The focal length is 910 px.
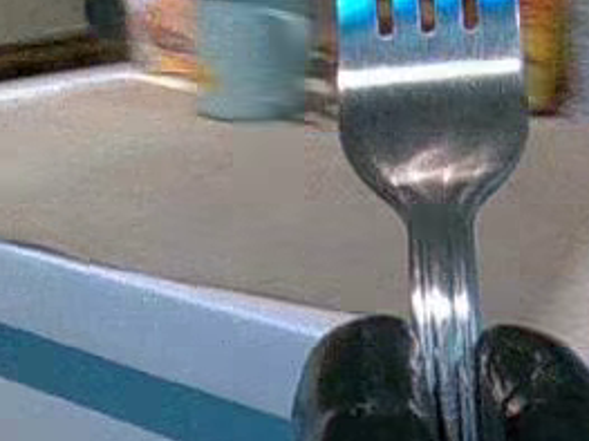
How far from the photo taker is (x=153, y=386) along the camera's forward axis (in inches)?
13.32

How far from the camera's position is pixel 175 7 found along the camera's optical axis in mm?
761

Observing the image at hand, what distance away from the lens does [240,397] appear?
30.3 cm

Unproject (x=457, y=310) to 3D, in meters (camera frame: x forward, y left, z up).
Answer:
(0.102, -0.019, -0.010)

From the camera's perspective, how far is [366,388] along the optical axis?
0.078 metres

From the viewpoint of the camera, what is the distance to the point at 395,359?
0.282 ft

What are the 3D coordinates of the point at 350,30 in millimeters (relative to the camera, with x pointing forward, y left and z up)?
(126, -8, 26)

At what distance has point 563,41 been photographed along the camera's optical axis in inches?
22.76

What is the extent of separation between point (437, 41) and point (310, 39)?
18.11 inches

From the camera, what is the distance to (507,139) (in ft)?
0.381

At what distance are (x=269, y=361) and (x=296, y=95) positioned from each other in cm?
32.5

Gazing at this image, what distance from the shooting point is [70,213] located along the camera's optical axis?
1.376ft

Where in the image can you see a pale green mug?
(247, 43)
